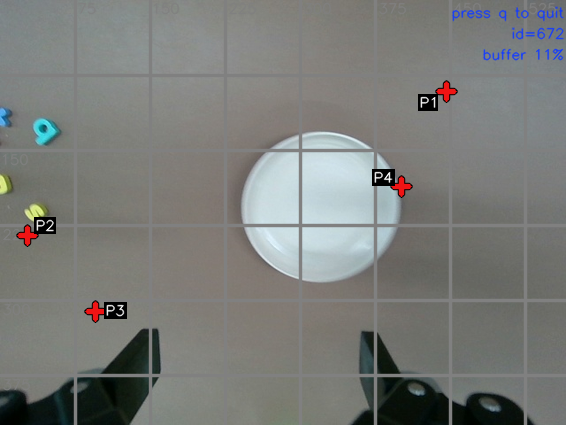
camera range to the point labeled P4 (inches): 18
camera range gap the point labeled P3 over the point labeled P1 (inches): 4
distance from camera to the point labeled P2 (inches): 19
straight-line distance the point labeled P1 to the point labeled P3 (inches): 23
